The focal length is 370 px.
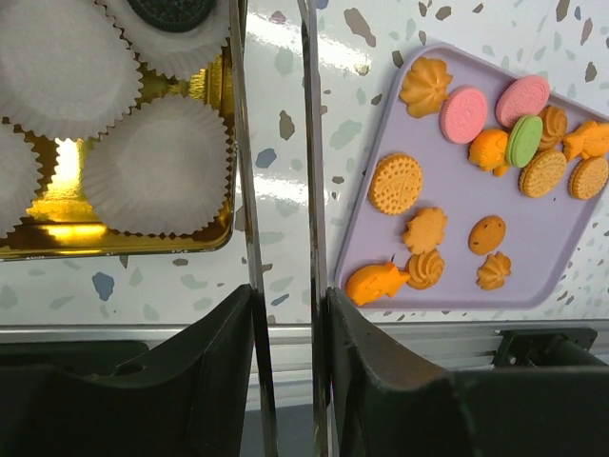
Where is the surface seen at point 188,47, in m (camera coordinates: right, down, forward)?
(-0.058, -0.088, 0.175)

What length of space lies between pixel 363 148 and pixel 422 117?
0.177 ft

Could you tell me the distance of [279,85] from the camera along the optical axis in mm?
239

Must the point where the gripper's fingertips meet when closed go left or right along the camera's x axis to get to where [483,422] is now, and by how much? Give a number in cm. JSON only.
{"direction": "right", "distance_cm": 2.3}

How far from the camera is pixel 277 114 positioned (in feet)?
0.807

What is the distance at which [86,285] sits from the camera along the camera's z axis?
0.240 meters

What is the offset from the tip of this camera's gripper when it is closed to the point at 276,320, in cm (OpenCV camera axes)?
(-2.1, 5.0, 16.4)

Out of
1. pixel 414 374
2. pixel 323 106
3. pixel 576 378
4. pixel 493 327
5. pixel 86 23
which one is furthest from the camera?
pixel 493 327

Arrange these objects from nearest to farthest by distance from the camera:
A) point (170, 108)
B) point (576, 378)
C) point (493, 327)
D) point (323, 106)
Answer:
1. point (576, 378)
2. point (170, 108)
3. point (323, 106)
4. point (493, 327)

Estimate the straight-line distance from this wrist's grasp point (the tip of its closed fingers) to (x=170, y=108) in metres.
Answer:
0.115

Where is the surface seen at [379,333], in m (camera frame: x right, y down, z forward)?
(0.018, 0.026, 0.095)

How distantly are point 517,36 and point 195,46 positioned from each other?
26.3cm

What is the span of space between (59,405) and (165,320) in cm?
25.6

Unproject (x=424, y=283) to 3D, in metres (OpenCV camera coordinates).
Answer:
(0.106, 0.048, 0.343)

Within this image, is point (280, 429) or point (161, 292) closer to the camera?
point (161, 292)

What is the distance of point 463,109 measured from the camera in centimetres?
29.2

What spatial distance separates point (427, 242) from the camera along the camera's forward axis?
322mm

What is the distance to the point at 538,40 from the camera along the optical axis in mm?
307

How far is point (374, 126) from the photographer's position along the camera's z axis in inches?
10.94

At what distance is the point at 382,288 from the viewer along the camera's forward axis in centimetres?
32.0

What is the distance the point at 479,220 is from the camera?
35.7 cm

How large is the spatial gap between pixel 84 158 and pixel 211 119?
0.067 meters

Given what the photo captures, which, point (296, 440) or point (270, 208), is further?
point (296, 440)

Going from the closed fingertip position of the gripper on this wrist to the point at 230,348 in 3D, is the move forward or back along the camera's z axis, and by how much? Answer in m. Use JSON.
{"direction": "back", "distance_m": 0.054}

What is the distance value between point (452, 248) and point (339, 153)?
16.0cm

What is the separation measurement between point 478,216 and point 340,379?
31.1cm

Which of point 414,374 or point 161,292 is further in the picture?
point 161,292
